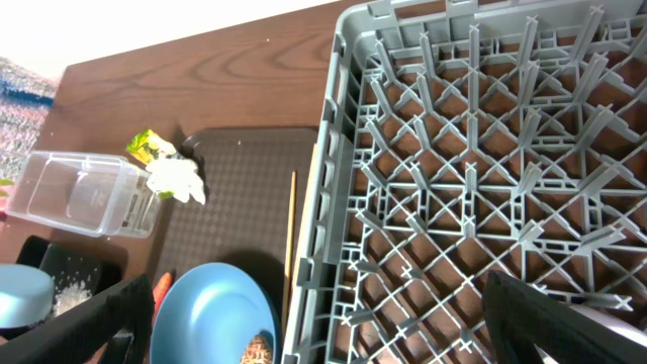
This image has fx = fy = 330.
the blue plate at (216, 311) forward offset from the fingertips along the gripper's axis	28.4 cm
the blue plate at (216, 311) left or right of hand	left
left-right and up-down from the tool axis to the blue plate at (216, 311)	left by 15.4 cm; down by 30.5 cm
